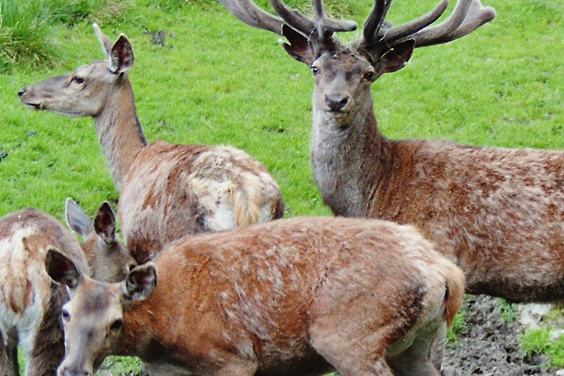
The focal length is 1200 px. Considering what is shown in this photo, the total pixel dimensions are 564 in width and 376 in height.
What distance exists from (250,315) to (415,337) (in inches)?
32.4

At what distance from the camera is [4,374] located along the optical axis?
5983 mm

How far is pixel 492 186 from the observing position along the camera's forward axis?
6.90 meters

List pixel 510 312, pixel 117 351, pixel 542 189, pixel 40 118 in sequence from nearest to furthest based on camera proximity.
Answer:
pixel 117 351 → pixel 542 189 → pixel 510 312 → pixel 40 118

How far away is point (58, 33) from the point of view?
11582 mm

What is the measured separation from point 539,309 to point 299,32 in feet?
8.61

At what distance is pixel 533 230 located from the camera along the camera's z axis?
6.66m

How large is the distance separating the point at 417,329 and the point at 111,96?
12.2 feet

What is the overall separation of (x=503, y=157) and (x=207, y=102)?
14.4ft

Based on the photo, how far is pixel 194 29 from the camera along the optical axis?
12.3 meters

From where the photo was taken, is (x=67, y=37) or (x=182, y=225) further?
(x=67, y=37)

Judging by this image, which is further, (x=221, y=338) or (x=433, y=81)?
(x=433, y=81)

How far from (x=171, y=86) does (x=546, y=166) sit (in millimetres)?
5027

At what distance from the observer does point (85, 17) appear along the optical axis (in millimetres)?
11958

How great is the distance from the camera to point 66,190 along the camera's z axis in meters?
9.49

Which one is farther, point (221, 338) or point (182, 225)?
point (182, 225)

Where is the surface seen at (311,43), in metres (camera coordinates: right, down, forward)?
(0.19, -0.90, 7.58)

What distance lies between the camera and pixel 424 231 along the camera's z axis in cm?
697

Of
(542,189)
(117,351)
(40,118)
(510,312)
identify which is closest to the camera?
(117,351)

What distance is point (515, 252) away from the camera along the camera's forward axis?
668cm

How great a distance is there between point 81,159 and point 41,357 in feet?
14.0

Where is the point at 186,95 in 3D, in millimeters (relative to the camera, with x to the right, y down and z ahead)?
(-849, -824, 10996)

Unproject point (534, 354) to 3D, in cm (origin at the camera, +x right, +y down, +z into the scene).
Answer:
(170, 112, 794)
